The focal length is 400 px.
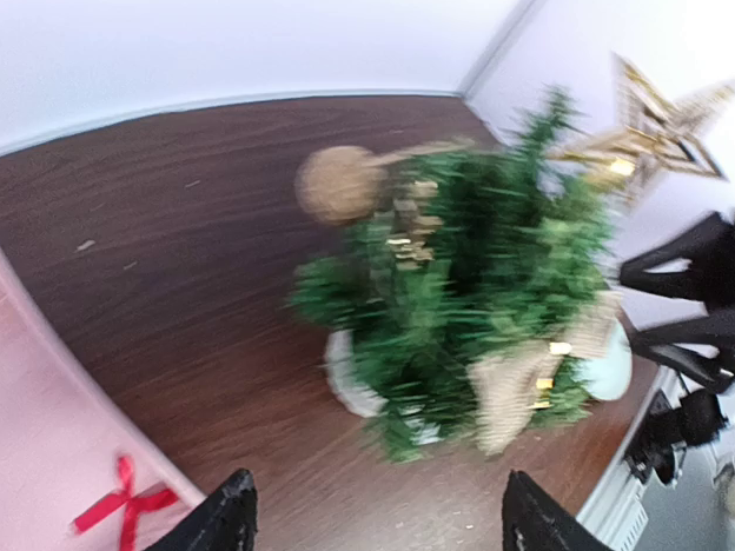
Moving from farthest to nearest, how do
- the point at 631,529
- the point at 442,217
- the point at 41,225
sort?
the point at 631,529 > the point at 41,225 > the point at 442,217

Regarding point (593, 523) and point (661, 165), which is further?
point (593, 523)

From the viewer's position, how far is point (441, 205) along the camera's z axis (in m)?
0.212

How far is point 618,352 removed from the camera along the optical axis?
54.0 centimetres

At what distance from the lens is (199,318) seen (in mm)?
339

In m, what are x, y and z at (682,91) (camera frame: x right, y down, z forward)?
(0.536, -0.322, 0.480)

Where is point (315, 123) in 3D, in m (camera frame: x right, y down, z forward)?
(-0.076, -0.221, 0.543)

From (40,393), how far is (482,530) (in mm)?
429

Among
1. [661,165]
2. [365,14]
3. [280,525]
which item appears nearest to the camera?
[661,165]

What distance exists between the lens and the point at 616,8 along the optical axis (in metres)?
0.513

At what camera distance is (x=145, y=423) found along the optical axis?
274mm

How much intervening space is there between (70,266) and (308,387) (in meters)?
0.260

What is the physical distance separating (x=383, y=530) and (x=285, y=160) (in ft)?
1.405

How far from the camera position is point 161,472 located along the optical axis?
20.2 cm

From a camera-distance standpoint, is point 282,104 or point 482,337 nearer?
point 482,337

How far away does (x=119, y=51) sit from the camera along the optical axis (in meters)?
0.360

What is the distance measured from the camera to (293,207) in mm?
448

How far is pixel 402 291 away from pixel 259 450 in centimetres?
21.7

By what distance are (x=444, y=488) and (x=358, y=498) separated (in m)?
0.090

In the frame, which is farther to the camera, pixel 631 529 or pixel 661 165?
pixel 631 529

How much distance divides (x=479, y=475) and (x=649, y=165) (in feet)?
1.120

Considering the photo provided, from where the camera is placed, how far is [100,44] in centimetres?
33.7

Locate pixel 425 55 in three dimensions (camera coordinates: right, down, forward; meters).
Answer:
(0.109, -0.421, 0.676)
